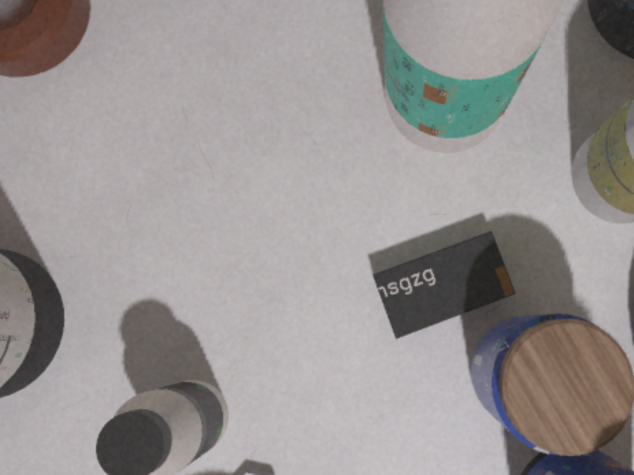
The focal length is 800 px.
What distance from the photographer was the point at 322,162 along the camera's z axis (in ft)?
1.612

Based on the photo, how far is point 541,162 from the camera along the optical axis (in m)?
0.479

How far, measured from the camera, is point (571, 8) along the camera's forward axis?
0.487 m

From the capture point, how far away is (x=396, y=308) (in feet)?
1.475

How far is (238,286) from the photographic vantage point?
48.8 cm

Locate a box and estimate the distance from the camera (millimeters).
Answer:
(444, 285), 449 millimeters

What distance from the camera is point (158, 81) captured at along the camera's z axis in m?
0.506

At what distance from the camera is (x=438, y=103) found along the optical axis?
380 millimetres

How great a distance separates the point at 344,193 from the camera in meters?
0.488
